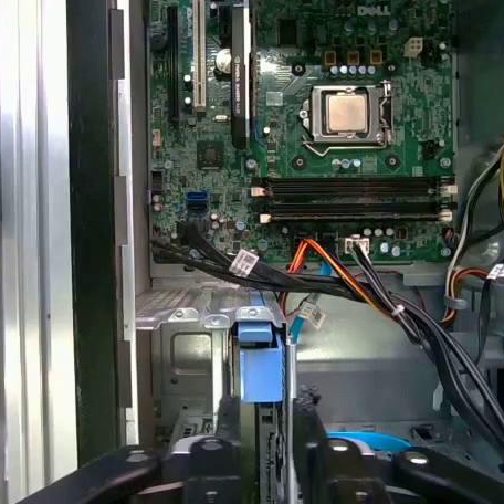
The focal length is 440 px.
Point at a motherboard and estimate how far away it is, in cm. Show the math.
Position in the image: (301, 86)
Opposite edges: (149, 118), (452, 118)
Size in the image = 452 - 149 = 303 px
True size ≈ 24.3 cm
Depth = focal length * true size / size in the image = 440 * 24.3 / 303 = 35.3 cm
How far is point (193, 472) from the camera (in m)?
0.096
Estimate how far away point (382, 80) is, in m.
0.347
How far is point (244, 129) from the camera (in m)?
0.282
